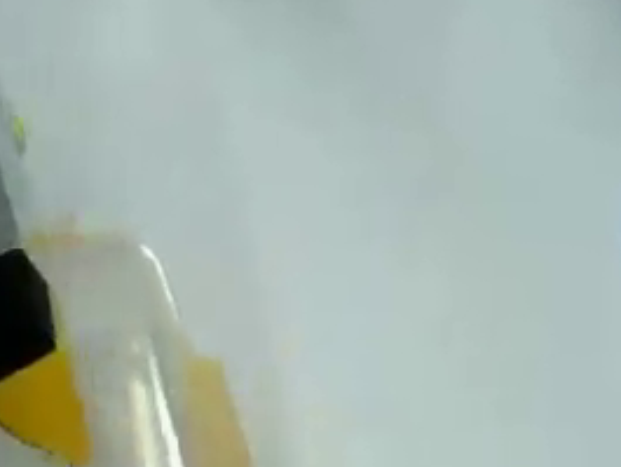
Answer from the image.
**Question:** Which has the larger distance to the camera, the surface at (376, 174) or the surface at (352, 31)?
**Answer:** surface at (352, 31)

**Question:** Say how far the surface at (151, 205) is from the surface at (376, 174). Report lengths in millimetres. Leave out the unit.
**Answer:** 132

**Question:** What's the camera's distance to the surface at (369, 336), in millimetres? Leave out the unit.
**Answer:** 236

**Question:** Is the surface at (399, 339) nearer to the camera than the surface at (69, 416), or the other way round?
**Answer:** surface at (69, 416)

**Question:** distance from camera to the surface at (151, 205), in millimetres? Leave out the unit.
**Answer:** 250

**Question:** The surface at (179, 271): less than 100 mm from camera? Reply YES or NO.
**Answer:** NO

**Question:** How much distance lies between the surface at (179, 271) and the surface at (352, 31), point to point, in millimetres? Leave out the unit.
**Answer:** 257

